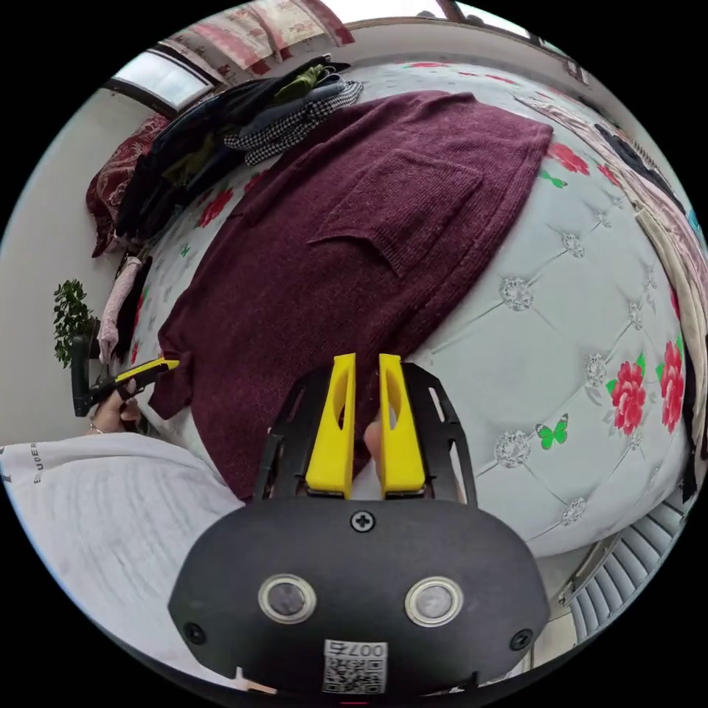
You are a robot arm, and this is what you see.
Along the viewing direction, how far away is pixel (355, 504)? Maybe 0.05 m.
How far is pixel (221, 322) located from the patch pocket at (406, 207)? 0.24 m or so.
Which is at less depth: pixel (260, 316) or pixel (173, 292)? That would be pixel (260, 316).
distance from camera to the patch pocket at (406, 207)? 0.15 m or so.
